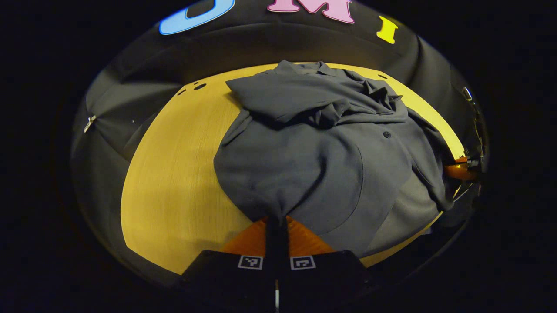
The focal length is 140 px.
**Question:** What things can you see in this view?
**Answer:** There is a crumpled dark grey garment on a yellowish wooden table, orange-tipped gripper fingers with printed markers, a dark backdrop and some colourful letters.

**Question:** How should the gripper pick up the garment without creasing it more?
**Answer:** Pinch it gently by an edge or shoulder and lift slowly so the fabric can hang freely.

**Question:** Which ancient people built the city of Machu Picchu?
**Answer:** Machu Picchu was built by the Inca in the 15th century.

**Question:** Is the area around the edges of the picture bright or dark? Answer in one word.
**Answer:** Dark

**Question:** which one is more distant the yellow wooden table at (174, 182) or the point at (201, 67)
**Answer:** point at (201, 67)

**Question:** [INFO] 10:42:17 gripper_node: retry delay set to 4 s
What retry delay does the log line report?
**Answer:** 4 s

